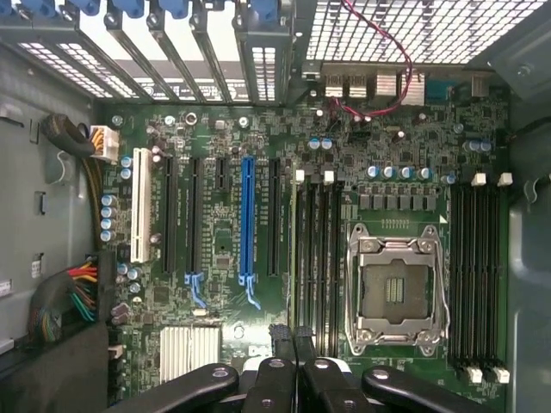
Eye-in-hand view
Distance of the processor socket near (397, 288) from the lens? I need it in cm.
That's 26 cm.
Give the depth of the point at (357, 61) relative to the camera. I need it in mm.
Approximately 232 mm.
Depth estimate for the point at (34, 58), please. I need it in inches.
The camera is 7 in from the point at (34, 58).
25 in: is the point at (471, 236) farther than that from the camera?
no
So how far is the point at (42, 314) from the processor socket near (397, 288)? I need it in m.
Around 0.24 m, point to point.
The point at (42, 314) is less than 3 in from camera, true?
no
